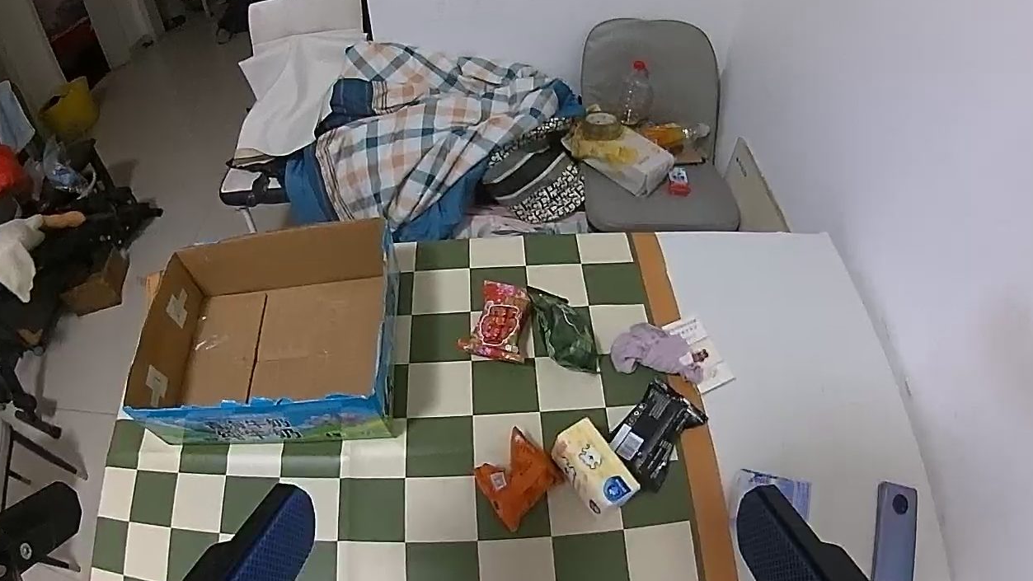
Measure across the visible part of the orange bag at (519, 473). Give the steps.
Physical size ≈ 8.3 cm
Edge pixels: (490, 504), (543, 449)
Apparent size = √((543 − 490)² + (504 − 449)²) = 76 px
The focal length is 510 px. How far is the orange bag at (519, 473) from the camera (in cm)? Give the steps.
Depth = focal length × physical size / apparent size = 510 × 8.3 / 76 = 55.7 cm
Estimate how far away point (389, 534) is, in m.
0.52
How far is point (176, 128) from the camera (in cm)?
221.4
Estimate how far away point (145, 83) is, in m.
2.60
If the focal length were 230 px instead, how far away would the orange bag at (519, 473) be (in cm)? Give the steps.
Depth = focal length × physical size / apparent size = 230 × 8.3 / 76 = 25.1 cm
